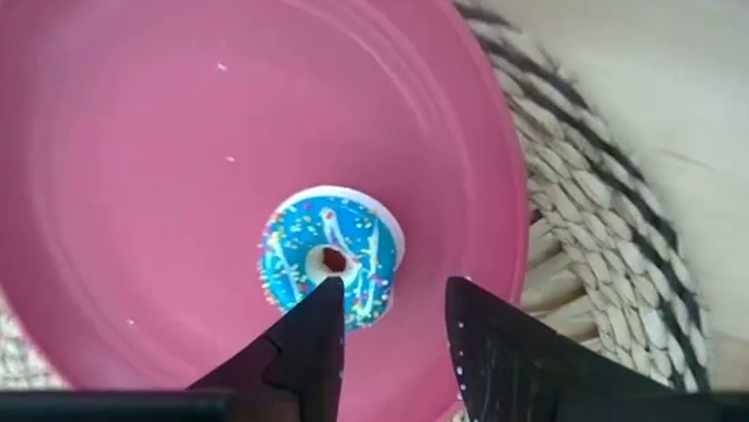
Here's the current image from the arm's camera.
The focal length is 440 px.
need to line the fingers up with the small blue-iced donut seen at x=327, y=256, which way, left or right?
left
